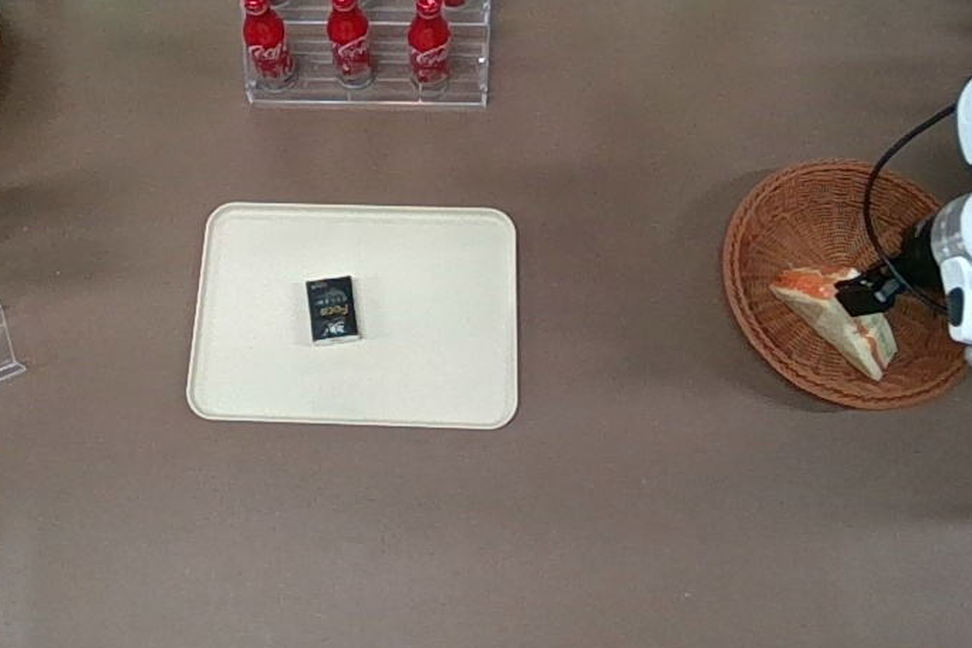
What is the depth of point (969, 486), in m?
0.989
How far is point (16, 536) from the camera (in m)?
1.009
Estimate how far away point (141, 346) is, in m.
1.087
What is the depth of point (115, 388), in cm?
106.8
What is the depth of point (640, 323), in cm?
107.2
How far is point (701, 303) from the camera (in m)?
1.077
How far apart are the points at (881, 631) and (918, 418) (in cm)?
22.6
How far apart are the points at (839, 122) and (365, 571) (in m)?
0.775
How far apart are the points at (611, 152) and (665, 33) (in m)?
0.187
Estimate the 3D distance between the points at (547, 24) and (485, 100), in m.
0.139
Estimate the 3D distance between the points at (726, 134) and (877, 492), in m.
0.436
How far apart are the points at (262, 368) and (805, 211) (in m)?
0.657
